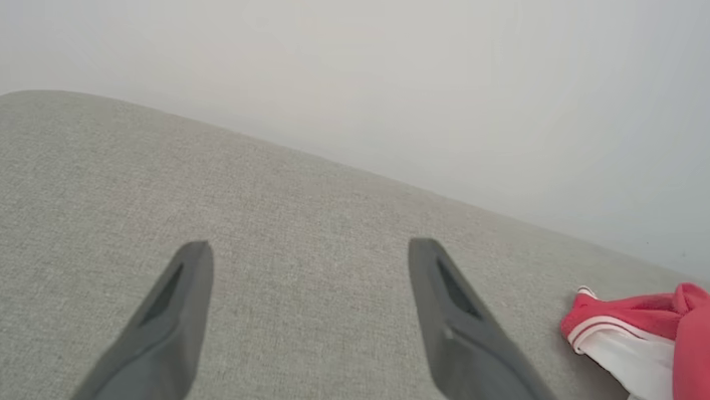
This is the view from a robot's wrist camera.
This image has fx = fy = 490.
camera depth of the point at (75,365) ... 24 centimeters
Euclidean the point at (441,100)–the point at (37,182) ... 45 centimeters
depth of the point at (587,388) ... 33 centimeters
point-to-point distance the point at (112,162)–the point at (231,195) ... 10 centimeters
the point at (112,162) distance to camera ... 38 centimeters
